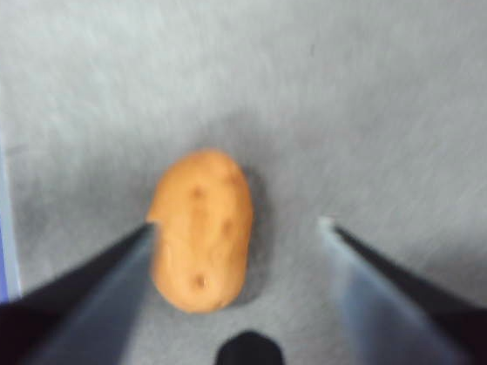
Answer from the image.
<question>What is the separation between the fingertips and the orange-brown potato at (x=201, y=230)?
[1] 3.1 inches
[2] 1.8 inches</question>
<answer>1</answer>
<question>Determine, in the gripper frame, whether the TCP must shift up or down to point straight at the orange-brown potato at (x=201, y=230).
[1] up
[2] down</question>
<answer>2</answer>
